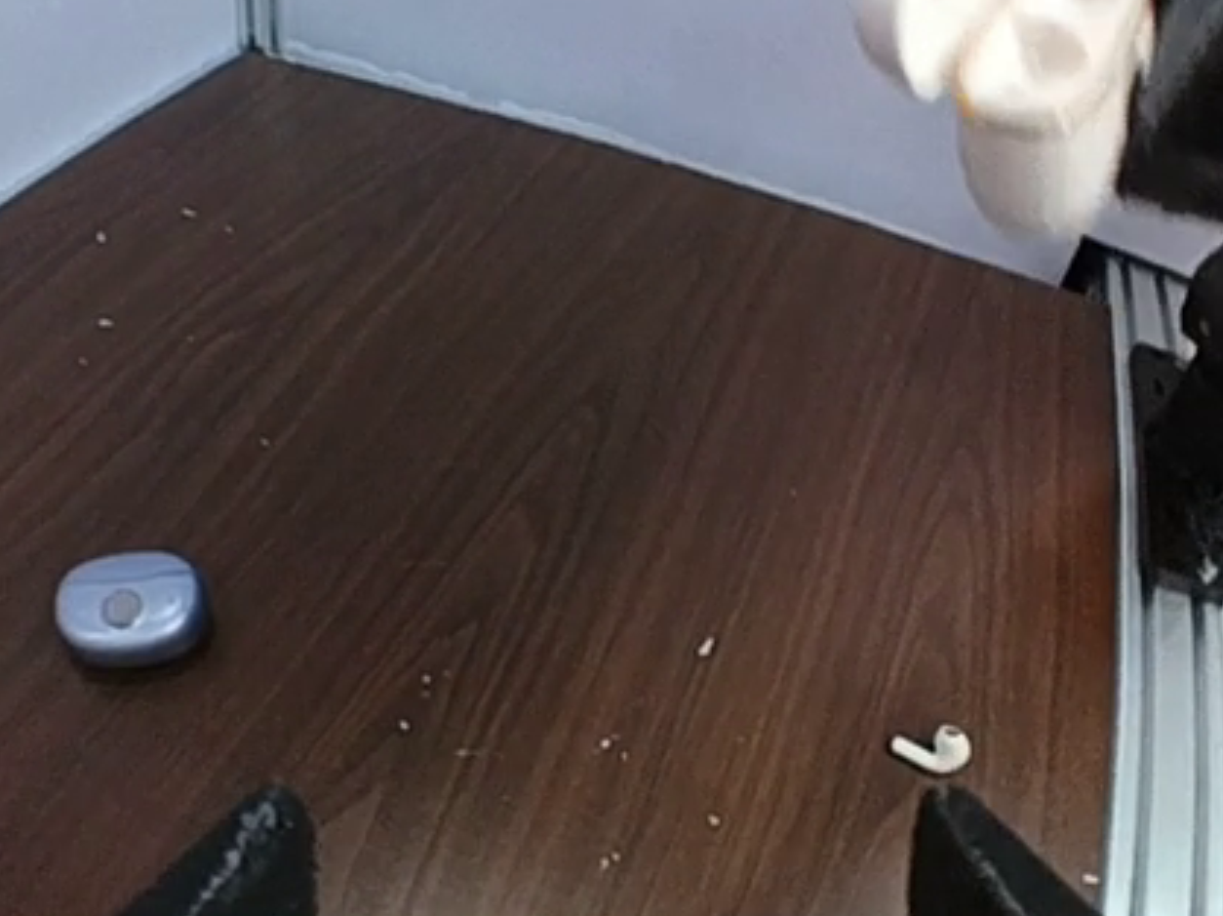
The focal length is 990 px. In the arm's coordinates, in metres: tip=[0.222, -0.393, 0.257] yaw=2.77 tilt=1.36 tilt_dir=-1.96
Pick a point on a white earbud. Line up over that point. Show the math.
White earbud: pixel (949, 756)
Where the gripper would land: below the image
Error right in the image: about 0.154 m
Error up in the image: about 0.138 m
Image right, in the arm's axes = (cos(yaw), sin(yaw)) = (cos(2.77), sin(2.77)) = (-0.932, 0.363)
Image up, in the arm's axes = (-sin(yaw), cos(yaw)) = (-0.363, -0.932)
Move = error right * image right + error up * image up = 0.154 * (-0.932, 0.363) + 0.138 * (-0.363, -0.932) = (-0.194, -0.073) m
Target = tip + move = (0.222, -0.393) + (-0.194, -0.073) = (0.028, -0.466) m
Distance to move = sqrt((-0.194)^2 + (-0.073)^2) = 0.207 m
Lined up to begin with (within 0.02 m)? 0.207 >= 0.02, so no
